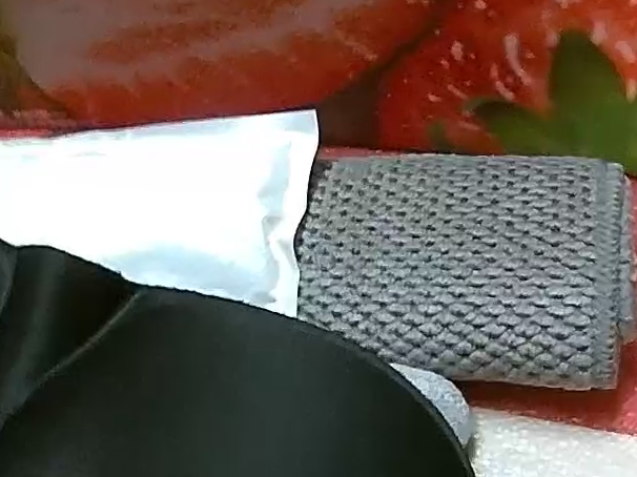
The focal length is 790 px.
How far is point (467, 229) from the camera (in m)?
0.170
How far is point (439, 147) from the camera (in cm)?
22.4
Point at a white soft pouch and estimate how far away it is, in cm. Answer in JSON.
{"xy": [203, 203], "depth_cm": 19.2}
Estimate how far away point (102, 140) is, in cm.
20.5
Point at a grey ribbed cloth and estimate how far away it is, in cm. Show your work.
Pixel: (466, 269)
Opposite edges: (301, 268), (635, 274)
Apparent size = sqrt((635 - 301)**2 + (274 - 268)**2) = 334 px
Real size ~ 7.6 cm
Depth = focal length * real size / apparent size = 790 * 7.6 / 334 = 18.0 cm
